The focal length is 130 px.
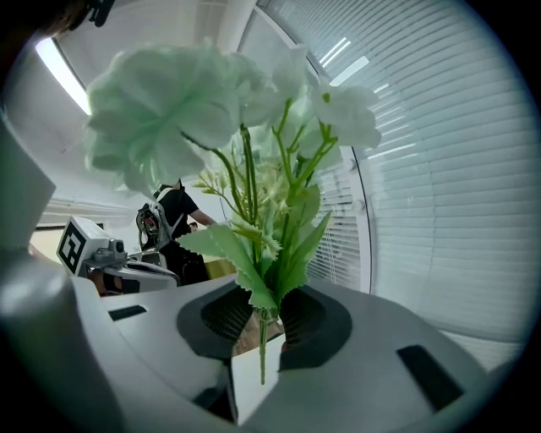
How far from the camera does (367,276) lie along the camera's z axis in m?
0.314

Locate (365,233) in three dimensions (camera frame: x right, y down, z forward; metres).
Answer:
(0.265, 0.059, 0.305)

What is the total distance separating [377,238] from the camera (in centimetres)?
28.9

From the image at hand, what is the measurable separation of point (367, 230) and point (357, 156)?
0.662ft

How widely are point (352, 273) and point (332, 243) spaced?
12.9cm

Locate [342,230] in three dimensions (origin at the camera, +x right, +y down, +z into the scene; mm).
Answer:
(238, 58, 385)

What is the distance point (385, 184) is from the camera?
244mm

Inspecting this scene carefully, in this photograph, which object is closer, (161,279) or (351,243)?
(161,279)

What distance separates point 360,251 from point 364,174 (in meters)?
0.221

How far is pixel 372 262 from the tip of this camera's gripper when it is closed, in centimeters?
38.3

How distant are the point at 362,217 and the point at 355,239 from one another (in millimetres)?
80

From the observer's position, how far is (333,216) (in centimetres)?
41.0

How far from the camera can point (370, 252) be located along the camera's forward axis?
0.304m

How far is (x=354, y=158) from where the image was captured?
0.286 metres

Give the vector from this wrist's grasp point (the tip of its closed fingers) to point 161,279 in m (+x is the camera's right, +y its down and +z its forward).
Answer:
(-0.127, 0.030, 0.012)

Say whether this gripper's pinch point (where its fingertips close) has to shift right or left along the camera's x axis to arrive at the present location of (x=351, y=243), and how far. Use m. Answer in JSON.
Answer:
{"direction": "right", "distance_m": 0.266}

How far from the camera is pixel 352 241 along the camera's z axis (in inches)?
13.96

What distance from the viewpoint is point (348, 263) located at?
387 millimetres

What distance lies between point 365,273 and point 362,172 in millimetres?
301

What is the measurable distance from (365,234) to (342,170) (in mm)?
192

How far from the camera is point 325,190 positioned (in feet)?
1.354

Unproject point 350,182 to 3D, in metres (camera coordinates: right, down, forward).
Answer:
(0.220, -0.084, 0.313)

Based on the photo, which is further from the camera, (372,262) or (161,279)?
(372,262)
